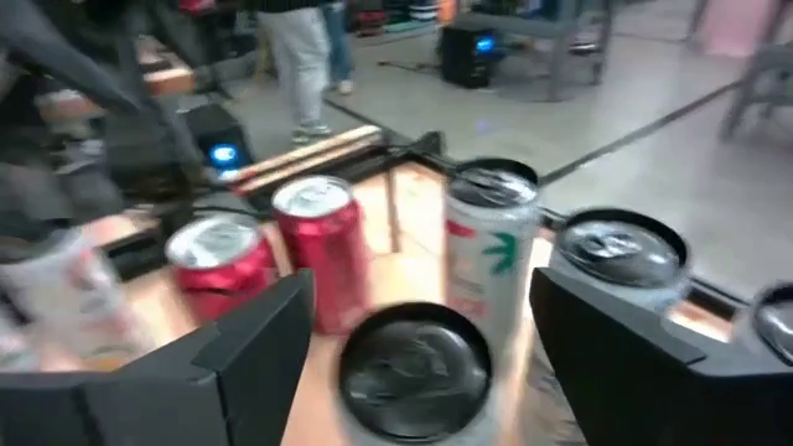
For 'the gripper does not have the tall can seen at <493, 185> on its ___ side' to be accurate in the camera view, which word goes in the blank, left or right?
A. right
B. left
B
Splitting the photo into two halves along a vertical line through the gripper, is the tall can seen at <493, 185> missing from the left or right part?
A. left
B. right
A
